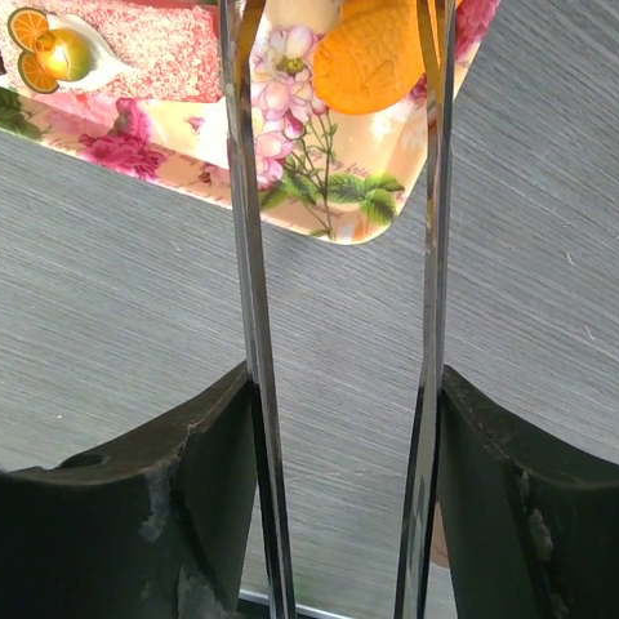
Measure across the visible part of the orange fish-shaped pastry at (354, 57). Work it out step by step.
Physical span ≈ 3.7 cm
Edges: (315, 57), (422, 57)
Span in the image = 422 − 315 = 107 px
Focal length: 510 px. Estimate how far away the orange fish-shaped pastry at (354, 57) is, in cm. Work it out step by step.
Distance from the camera = focal length × physical span ÷ span in the image = 510 × 3.7 ÷ 107 = 17.6 cm
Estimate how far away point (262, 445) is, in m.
0.12
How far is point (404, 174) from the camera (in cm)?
20.2
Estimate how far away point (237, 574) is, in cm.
10.4
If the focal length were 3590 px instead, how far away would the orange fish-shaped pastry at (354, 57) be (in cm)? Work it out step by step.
Distance from the camera = focal length × physical span ÷ span in the image = 3590 × 3.7 ÷ 107 = 124.1 cm
